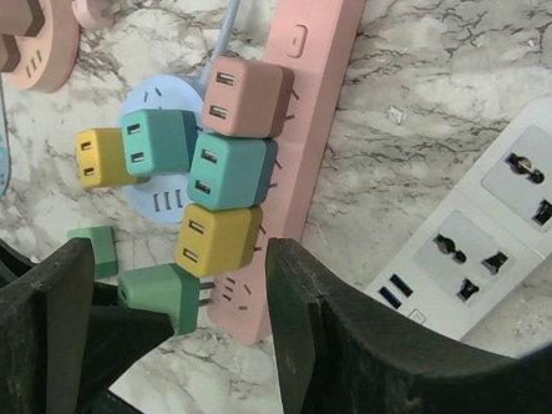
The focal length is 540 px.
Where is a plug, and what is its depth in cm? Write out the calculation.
Pixel: (160, 289)
Opposite edges: (125, 273), (197, 310)
Size in the image = sqrt((197 - 125)^2 + (310 - 273)^2) = 81 px
True size: about 5.0 cm
Distance from the camera = focal length * true size / size in the image = 540 * 5.0 / 81 = 33.3 cm
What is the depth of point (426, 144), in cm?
28.9
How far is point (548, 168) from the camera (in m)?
0.225
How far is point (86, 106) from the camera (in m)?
0.499
